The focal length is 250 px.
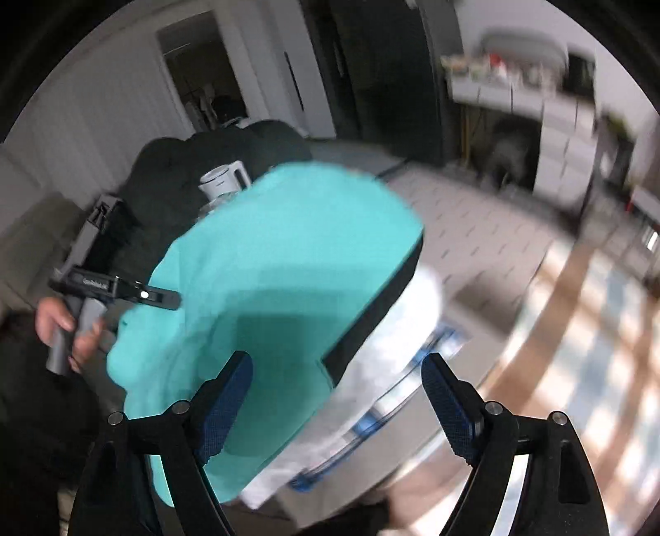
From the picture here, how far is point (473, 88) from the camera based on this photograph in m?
0.911

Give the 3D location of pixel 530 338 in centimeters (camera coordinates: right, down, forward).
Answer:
(28.7, 7.7, 28.9)

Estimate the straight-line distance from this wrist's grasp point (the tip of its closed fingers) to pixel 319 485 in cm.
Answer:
17.5

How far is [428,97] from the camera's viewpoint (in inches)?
46.76

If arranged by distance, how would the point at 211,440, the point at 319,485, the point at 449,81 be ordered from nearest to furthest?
the point at 211,440, the point at 319,485, the point at 449,81

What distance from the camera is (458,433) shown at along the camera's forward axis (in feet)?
0.236

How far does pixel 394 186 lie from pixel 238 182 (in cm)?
99.6

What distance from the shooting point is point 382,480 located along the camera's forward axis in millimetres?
194

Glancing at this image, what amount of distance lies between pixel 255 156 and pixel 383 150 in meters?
1.255

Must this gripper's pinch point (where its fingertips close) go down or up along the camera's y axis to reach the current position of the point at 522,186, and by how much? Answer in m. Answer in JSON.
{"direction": "up", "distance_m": 0.654}

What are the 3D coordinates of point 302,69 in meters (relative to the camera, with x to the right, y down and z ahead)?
(-0.304, -1.993, 1.694)

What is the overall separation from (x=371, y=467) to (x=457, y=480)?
108 millimetres

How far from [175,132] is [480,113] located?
7.962ft

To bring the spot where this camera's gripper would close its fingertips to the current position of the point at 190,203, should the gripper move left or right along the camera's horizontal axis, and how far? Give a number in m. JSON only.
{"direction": "left", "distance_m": 0.648}

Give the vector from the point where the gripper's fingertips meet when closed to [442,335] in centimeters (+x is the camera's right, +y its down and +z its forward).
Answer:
(12.9, 2.4, 15.9)

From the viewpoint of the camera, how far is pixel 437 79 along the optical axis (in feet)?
3.418

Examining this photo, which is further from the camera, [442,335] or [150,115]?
[150,115]

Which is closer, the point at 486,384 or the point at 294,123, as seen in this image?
the point at 486,384

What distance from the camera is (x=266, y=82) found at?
5.956 ft

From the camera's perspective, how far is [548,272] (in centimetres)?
35.1

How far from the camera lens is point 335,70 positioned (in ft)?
5.106

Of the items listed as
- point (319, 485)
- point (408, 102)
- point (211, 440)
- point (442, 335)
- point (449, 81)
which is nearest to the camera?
point (211, 440)

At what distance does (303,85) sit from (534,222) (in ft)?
7.296

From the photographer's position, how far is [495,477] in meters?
0.042

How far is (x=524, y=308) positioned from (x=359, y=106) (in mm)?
2014

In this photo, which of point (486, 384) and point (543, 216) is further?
point (543, 216)

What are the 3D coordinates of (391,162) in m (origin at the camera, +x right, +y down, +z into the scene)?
(0.416, -0.927, 1.719)
